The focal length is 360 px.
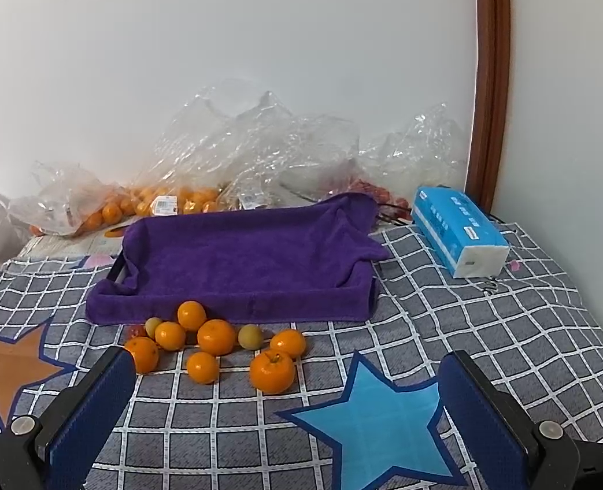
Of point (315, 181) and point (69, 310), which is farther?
point (315, 181)

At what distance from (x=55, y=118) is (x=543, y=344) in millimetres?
905

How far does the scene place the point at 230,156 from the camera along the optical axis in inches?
23.93

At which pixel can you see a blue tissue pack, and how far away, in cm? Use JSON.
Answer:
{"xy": [457, 227], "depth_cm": 44.2}

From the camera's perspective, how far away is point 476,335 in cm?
36.0

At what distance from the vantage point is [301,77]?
0.607 meters

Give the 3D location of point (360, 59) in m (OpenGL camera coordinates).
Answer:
(0.113, 0.347, -0.597)

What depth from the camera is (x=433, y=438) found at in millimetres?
264

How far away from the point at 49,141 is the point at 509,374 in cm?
88.3

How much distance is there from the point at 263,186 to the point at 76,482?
54.4 cm

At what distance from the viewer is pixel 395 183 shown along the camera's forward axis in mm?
625

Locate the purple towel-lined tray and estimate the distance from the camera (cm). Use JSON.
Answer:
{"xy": [240, 260], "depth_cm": 49.7}

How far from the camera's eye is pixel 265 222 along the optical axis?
555mm

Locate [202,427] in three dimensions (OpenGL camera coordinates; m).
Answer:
(-0.087, -0.161, -0.277)

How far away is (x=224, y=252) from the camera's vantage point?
20.25 inches

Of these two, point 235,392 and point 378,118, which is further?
point 378,118

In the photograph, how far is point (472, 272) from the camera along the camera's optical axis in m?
0.441

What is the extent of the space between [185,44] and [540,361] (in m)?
0.721
